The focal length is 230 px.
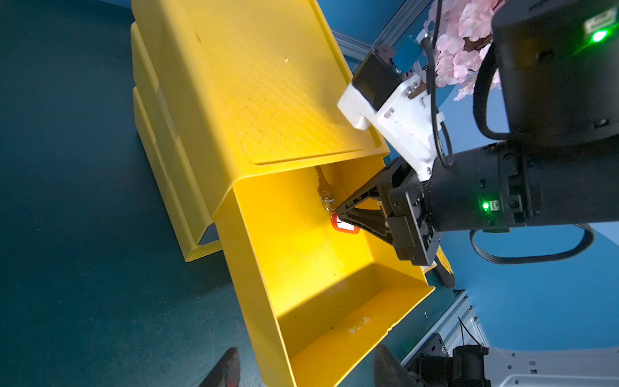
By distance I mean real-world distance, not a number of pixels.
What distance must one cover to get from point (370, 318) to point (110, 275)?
0.288 meters

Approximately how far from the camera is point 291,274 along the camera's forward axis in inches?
8.84

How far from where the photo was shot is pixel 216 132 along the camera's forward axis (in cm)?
14.8

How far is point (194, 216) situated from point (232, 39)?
0.142 meters

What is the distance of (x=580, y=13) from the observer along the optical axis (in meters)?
0.098

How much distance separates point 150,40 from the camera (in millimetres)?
196

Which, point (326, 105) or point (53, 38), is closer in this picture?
point (326, 105)

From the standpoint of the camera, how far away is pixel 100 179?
28.6 centimetres

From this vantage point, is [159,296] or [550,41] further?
[159,296]

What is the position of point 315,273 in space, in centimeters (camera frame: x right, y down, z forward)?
(0.6, 8.0, 24.1)

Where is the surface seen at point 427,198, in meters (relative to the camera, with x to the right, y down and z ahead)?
(0.089, 0.005, 0.176)

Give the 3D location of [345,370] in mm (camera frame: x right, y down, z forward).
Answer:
(26, 119, 159)

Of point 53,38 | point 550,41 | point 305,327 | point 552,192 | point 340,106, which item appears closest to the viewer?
point 550,41

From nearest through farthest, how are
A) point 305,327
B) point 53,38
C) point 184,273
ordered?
point 305,327 < point 184,273 < point 53,38

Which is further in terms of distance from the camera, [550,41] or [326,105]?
[326,105]

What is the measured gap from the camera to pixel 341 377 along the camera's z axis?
154mm

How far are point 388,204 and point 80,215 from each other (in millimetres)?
332

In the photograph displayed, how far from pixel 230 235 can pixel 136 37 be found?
19.5cm

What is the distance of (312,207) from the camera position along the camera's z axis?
0.872 ft

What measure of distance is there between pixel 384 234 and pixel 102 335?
307 millimetres

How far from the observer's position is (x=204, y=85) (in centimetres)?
15.5

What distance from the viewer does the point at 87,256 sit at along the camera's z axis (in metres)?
0.251

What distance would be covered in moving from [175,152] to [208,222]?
0.070 meters
